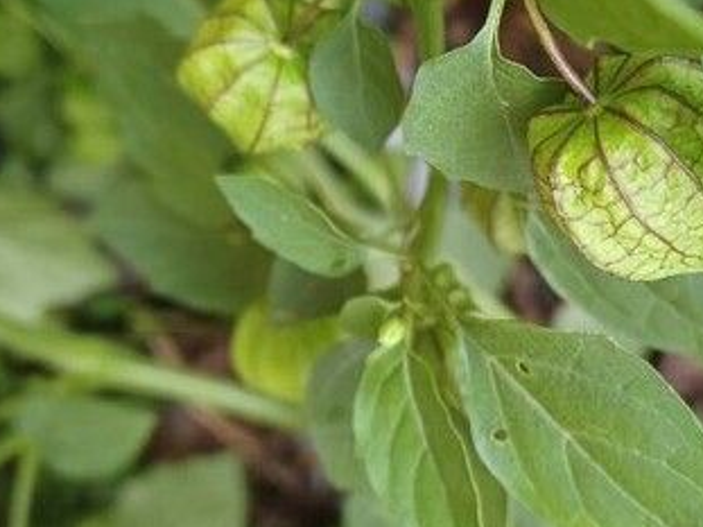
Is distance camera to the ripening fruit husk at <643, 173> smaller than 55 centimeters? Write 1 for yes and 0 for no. 1
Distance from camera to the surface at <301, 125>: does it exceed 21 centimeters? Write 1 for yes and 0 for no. 1
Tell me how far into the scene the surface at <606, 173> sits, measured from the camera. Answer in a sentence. It's 24.9 centimeters away.
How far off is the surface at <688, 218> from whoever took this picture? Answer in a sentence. Its depth is about 25.1 centimeters.
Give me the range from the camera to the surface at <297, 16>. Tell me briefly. 28.4 centimeters or so.
